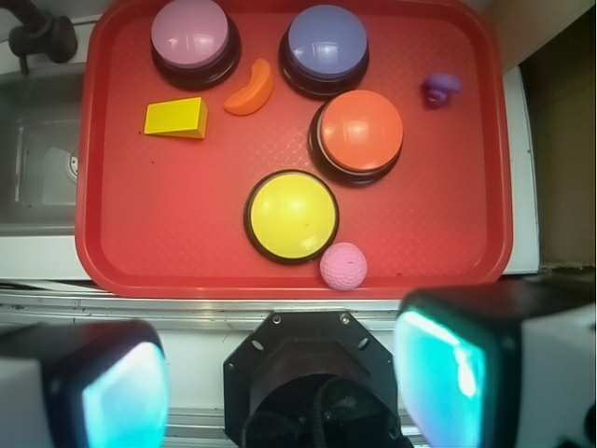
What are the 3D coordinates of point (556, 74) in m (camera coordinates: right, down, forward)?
(0.285, -0.161, 0.285)

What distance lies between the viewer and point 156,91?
0.300 meters

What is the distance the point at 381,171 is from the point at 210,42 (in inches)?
7.58

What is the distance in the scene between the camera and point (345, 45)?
0.269 metres

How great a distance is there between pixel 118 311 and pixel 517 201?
41.8 cm

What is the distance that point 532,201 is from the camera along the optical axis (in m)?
0.308

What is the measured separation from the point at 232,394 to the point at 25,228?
0.263m

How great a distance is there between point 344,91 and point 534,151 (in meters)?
0.219

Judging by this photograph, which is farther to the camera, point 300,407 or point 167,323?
point 167,323

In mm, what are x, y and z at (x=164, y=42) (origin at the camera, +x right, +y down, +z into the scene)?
(-107, -168, 267)

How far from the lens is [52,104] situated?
0.300 m

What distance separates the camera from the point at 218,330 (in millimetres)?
289

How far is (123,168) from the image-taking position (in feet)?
0.969

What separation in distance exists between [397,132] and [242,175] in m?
0.147

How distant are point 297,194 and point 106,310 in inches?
8.35

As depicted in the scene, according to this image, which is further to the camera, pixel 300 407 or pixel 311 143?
pixel 311 143

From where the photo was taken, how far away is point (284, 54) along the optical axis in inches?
11.28

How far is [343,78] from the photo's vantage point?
0.277 m

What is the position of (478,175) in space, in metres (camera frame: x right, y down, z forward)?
(0.196, -0.054, 0.300)

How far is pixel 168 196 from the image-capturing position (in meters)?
0.294

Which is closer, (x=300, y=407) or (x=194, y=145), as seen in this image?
(x=300, y=407)
